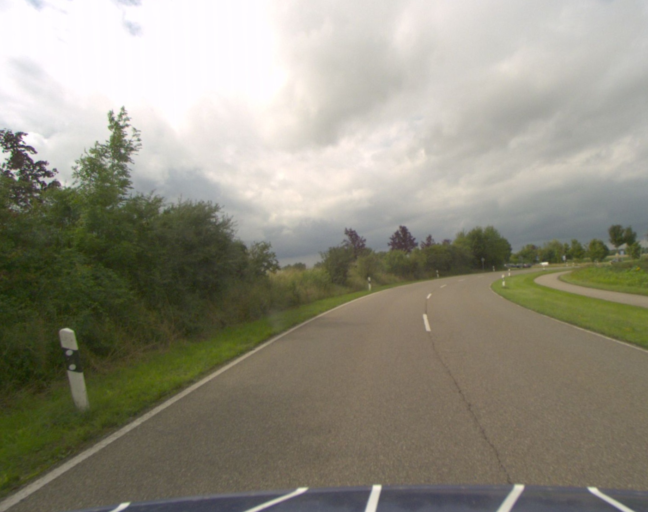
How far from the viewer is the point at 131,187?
13.3 meters

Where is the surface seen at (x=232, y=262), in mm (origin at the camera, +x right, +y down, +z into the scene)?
(-2624, 210, 13135)

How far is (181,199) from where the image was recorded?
47.8ft

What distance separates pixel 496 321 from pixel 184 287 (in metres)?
9.50

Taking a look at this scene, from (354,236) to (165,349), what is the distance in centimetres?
4588

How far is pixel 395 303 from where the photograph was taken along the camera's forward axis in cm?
2180

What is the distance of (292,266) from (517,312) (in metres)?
22.1

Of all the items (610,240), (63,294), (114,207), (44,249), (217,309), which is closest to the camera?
(63,294)

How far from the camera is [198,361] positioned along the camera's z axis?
27.9 feet

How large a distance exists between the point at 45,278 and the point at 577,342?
10906mm

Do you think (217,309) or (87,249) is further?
(217,309)

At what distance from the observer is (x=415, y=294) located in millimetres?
27556

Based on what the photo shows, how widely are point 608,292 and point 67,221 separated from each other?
85.0 ft

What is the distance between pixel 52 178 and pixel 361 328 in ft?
43.0

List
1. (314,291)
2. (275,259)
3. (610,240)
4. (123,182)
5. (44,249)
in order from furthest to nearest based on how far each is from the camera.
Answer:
(610,240) > (314,291) > (275,259) > (123,182) > (44,249)

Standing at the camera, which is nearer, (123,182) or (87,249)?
(87,249)

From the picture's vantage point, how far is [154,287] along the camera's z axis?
10941 millimetres

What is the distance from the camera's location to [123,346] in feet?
29.1

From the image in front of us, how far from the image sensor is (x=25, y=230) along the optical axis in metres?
8.84

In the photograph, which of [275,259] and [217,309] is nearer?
[217,309]

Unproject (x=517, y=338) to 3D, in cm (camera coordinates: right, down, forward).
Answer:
(481, 203, 970)

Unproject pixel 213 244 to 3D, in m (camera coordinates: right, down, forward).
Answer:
(-3.07, -0.28, 12.70)

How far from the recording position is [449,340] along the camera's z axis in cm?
999
